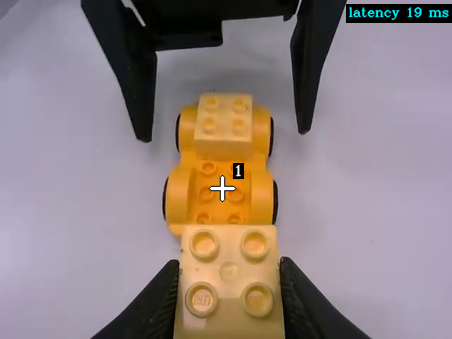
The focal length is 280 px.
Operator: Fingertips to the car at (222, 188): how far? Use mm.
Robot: 64 mm.
